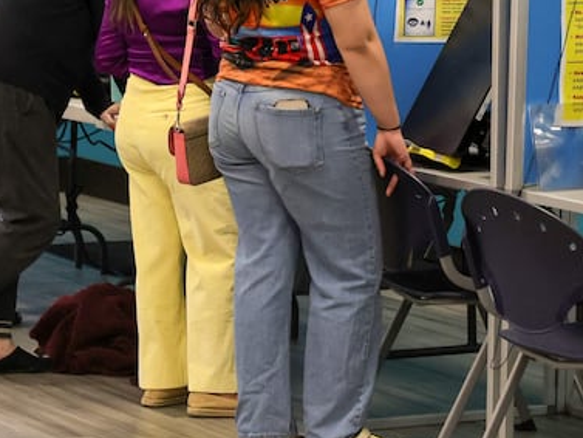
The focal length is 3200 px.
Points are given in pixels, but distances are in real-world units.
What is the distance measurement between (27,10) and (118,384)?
1.06 metres

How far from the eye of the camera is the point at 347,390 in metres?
7.07

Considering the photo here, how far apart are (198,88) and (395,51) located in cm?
48

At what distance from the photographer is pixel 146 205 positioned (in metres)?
7.90

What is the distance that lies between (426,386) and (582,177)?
1918 millimetres

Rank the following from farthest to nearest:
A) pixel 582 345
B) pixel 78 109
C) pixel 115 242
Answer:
pixel 115 242 → pixel 78 109 → pixel 582 345

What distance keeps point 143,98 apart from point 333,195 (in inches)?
39.4

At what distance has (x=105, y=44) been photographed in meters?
7.86

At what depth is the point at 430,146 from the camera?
7.21m

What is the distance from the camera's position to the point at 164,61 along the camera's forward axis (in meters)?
7.60

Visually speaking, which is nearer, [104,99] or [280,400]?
[280,400]

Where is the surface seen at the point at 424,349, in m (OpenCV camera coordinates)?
(0.38, 0.37, 9.05)

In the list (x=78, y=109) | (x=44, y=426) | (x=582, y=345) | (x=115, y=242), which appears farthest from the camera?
(x=115, y=242)

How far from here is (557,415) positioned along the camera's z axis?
809cm

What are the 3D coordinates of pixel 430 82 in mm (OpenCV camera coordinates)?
(323, -316, 7426)

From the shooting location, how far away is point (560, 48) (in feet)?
21.9

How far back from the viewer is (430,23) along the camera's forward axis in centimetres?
760

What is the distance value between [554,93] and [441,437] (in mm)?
814

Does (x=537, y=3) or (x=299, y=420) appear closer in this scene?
(x=537, y=3)

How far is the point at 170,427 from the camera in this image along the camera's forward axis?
25.5 ft

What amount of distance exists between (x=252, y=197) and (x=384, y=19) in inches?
30.6

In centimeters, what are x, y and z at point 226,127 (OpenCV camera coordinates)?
(-14, -20, 692)

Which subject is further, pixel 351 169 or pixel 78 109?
pixel 78 109
